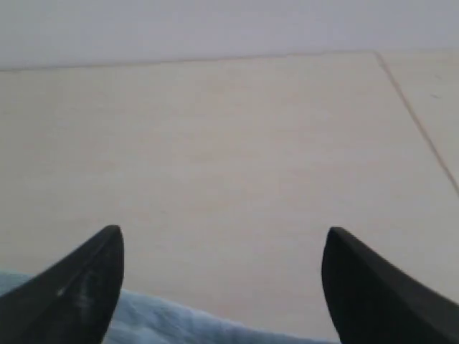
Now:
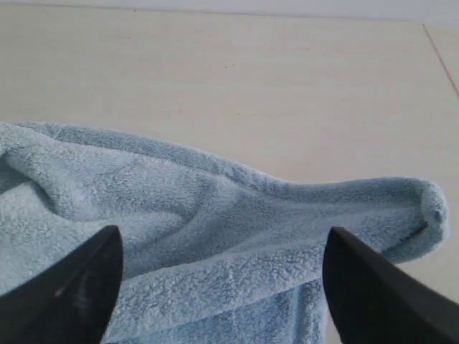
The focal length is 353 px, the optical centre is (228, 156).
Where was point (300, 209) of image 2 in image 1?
out of view
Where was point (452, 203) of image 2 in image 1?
hidden
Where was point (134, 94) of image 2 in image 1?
[21, 201]
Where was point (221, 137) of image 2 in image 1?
[141, 255]
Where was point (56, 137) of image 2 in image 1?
out of view
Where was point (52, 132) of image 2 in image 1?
out of view
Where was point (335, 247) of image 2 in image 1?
on the gripper
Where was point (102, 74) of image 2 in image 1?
out of view
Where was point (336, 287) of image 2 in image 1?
on the gripper
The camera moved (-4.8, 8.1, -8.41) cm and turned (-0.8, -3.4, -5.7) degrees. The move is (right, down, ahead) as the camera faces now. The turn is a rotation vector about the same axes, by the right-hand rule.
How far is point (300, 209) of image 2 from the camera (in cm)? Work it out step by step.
In image 1: out of view, so can't triangulate
Estimated depth ≈ 29.4 cm
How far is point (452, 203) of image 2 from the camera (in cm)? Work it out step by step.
In image 1: hidden, so can't triangulate
Estimated depth ≈ 32.1 cm
